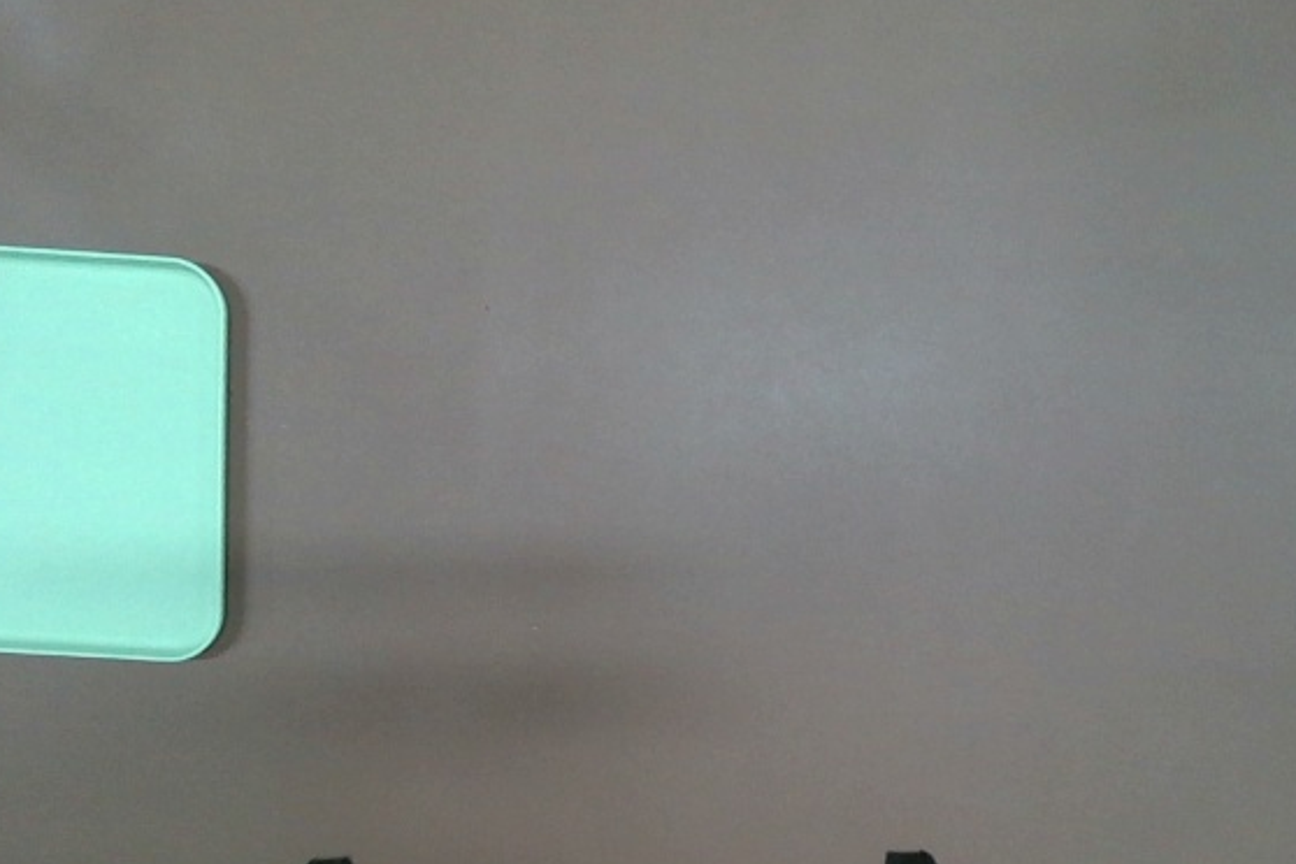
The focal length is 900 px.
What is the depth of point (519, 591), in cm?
60.7
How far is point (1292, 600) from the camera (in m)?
0.615
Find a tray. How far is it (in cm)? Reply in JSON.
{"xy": [80, 363], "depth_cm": 58.6}
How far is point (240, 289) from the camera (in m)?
0.584
